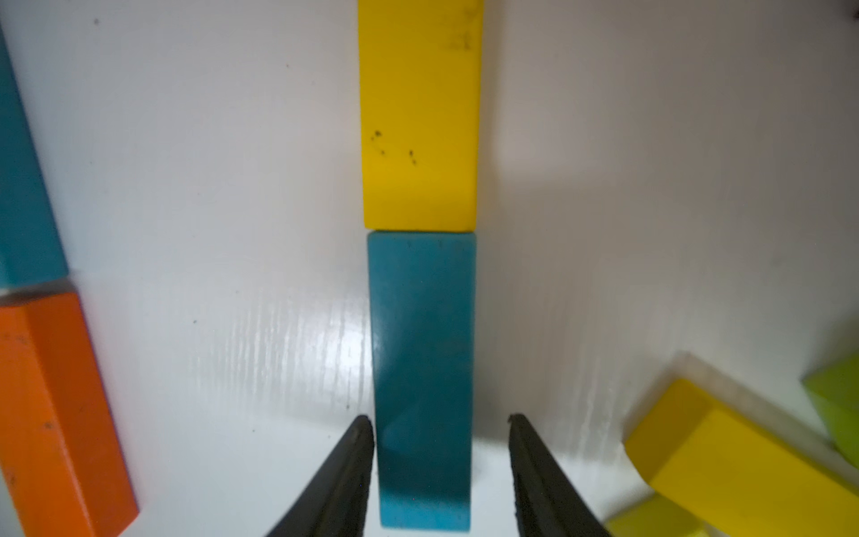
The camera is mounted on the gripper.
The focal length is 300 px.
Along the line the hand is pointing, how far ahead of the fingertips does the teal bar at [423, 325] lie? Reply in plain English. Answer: 6 mm forward.
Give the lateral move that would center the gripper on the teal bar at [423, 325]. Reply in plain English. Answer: Something like 4 mm left.
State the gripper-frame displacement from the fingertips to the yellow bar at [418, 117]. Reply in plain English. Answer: 5 mm left, 85 mm up and 22 mm forward, gripper frame.
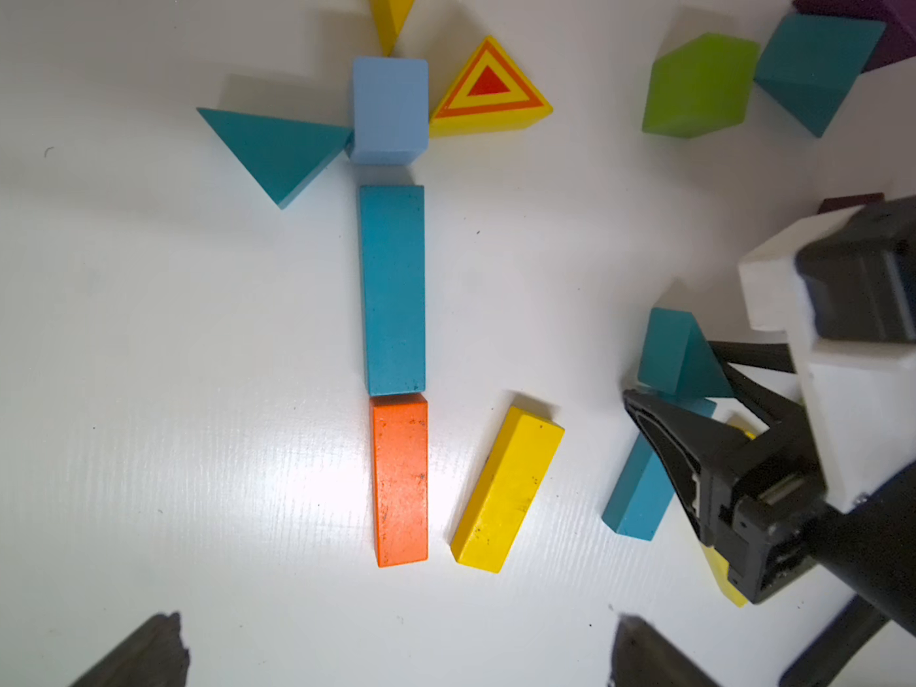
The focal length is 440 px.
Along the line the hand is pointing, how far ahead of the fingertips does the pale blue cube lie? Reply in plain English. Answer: 136 mm forward.
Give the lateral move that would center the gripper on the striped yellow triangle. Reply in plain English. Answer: Something like 36 mm right.
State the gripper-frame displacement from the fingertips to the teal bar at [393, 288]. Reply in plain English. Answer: 2 mm left, 36 mm up and 140 mm forward, gripper frame.
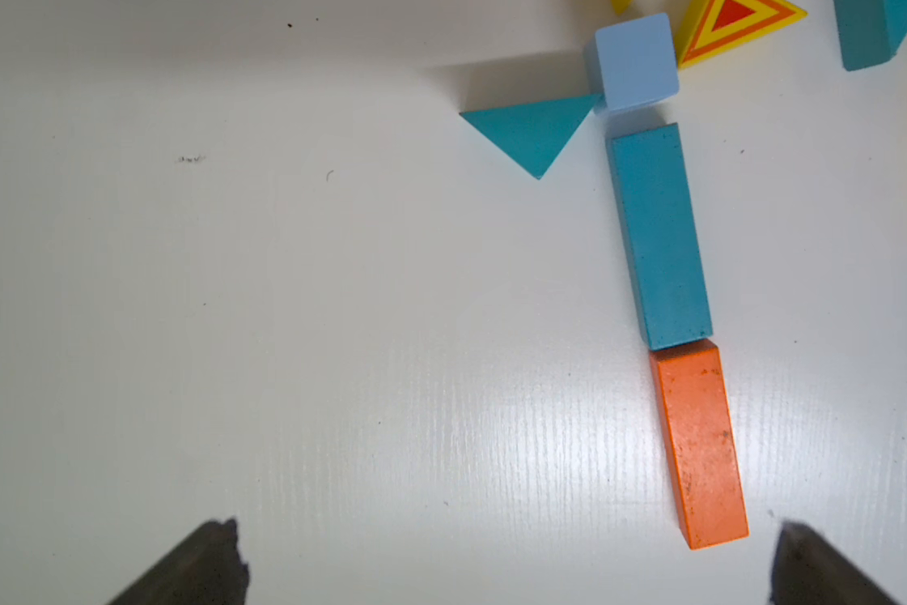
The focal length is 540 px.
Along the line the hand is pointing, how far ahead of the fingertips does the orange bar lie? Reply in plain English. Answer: 121 mm forward.
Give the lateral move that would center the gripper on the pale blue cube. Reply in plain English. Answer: Something like 50 mm right.
